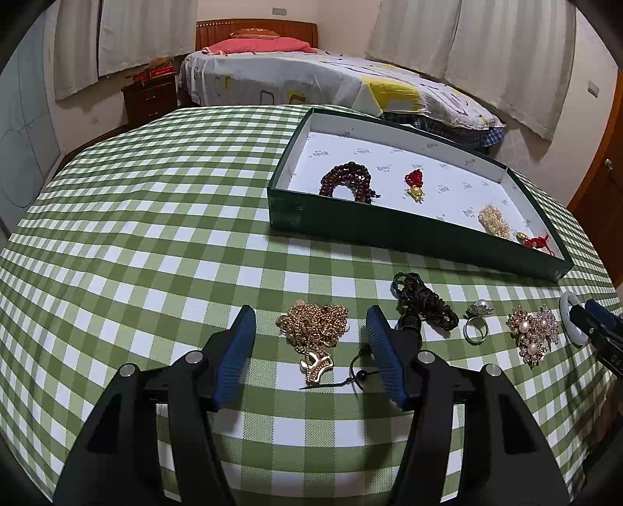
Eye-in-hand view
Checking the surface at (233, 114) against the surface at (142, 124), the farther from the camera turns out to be the surface at (142, 124).
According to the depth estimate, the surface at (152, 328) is 11 cm from the camera.
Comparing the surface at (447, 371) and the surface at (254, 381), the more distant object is the surface at (254, 381).
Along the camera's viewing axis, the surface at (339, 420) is 9 cm out.
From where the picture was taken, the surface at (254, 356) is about 11 cm away.
